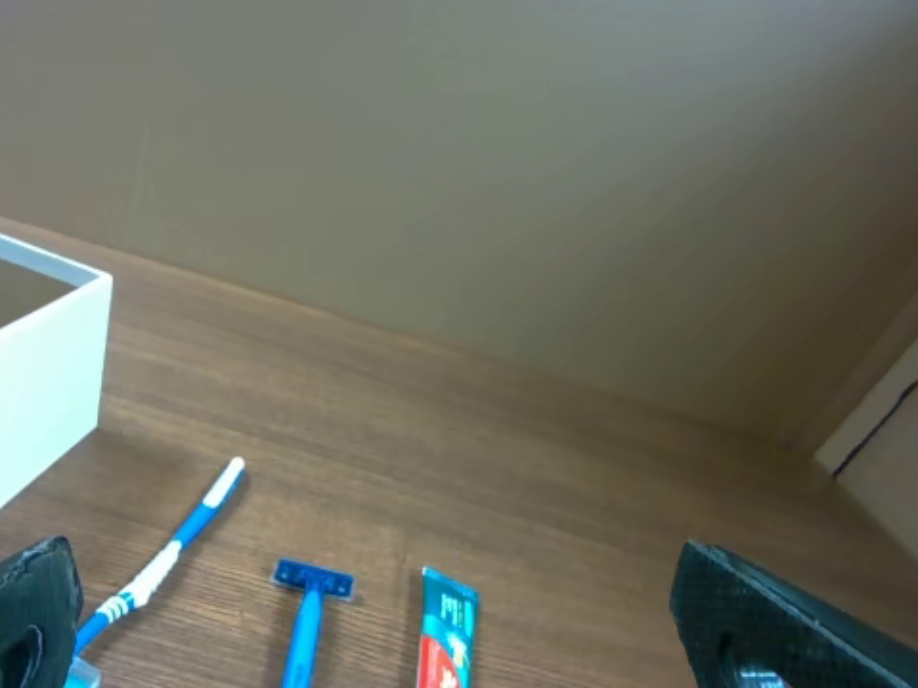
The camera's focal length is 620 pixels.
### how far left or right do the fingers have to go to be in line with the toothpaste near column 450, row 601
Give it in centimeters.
right 3.0 cm

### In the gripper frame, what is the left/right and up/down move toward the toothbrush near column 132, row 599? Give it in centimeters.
left 11.5 cm, down 14.4 cm

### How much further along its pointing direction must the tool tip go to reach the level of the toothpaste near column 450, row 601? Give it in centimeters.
16.9 cm

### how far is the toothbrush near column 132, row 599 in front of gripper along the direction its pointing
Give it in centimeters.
12.7 cm

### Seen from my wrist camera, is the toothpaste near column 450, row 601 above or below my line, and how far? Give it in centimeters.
down 18.9 cm

